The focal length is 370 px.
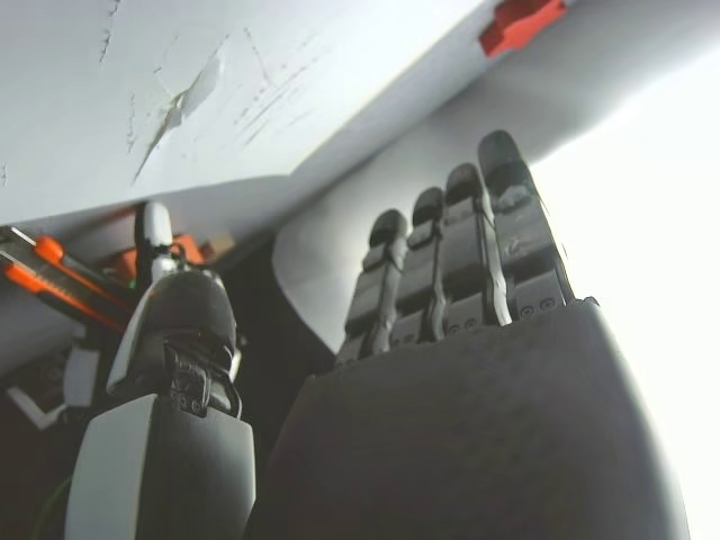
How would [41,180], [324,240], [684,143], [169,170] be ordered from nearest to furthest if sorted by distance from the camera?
1. [41,180]
2. [169,170]
3. [684,143]
4. [324,240]

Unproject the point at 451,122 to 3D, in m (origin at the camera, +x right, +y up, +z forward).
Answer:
(0.071, 0.175, 0.393)

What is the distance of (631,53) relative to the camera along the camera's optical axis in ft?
0.953

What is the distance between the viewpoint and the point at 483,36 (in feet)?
0.863

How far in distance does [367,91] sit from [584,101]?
206 mm

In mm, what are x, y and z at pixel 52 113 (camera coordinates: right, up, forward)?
(-112, 59, 121)

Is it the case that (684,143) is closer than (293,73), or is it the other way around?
(293,73)

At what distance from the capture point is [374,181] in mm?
453

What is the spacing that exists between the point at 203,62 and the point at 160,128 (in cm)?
4.3

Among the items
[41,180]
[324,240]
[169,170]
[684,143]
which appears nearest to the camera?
[41,180]

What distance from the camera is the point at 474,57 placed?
0.992 ft

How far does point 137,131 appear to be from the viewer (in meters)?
0.156

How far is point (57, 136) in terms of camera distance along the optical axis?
133 millimetres

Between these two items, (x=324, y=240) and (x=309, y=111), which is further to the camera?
(x=324, y=240)

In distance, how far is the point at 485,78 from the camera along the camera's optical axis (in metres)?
0.361

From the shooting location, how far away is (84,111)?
0.423ft

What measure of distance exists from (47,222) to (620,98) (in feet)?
1.358

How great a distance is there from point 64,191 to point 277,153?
0.129 m

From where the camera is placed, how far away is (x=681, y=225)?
0.328 m

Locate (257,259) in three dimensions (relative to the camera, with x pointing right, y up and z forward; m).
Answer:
(-0.220, 0.048, 0.636)

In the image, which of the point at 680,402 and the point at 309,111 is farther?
the point at 680,402

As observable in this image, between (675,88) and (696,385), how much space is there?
0.937ft
